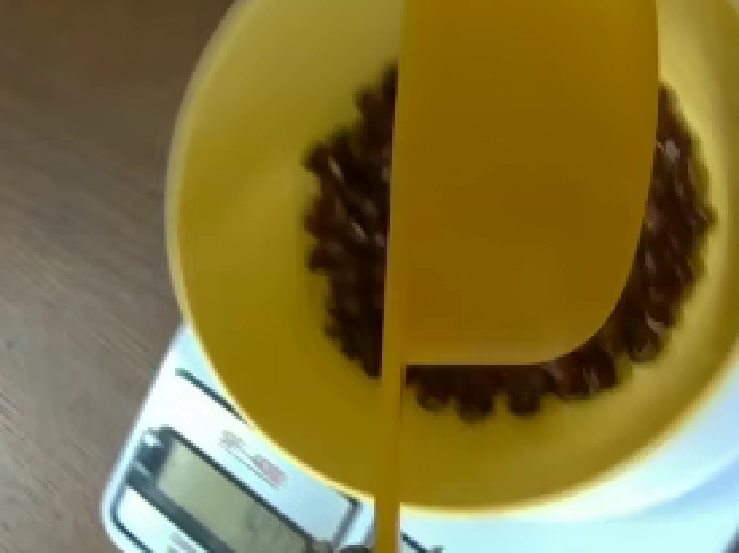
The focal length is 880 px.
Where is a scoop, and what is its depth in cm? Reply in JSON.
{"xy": [528, 49], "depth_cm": 9.6}
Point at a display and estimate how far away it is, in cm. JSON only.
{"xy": [245, 527], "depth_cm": 24.4}
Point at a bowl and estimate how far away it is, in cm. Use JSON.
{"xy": [307, 36], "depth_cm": 19.2}
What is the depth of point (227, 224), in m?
0.191
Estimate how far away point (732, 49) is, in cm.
15.2
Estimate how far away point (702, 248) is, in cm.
18.2
